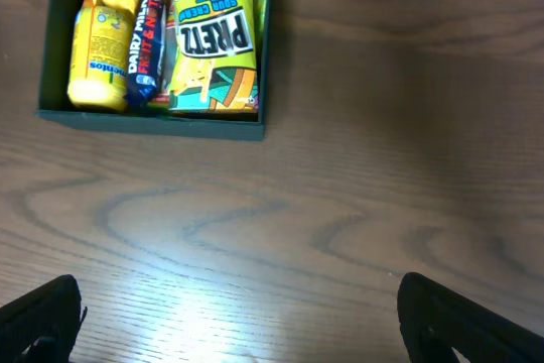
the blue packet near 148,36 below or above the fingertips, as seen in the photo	above
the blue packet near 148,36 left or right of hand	left
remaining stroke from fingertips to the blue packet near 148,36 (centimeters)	26.1
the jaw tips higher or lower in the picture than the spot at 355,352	higher
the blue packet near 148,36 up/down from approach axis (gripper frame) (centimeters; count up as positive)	6.7
